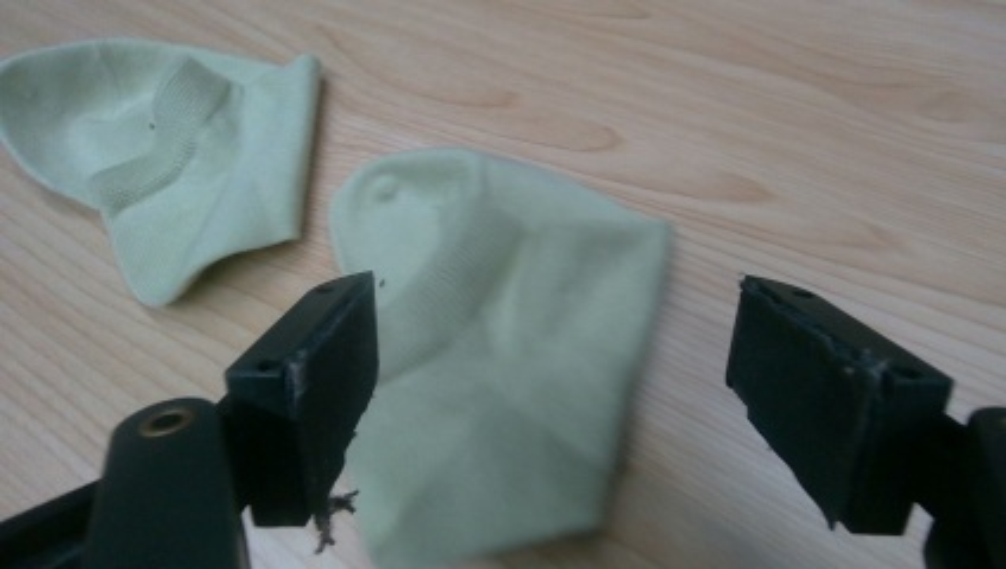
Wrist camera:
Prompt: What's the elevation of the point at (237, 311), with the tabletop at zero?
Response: Around 0.0 centimeters

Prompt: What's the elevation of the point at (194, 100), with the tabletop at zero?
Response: Around 1.8 centimeters

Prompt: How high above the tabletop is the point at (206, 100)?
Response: Around 1.6 centimeters

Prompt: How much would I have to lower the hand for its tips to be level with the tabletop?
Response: Around 3.5 centimeters

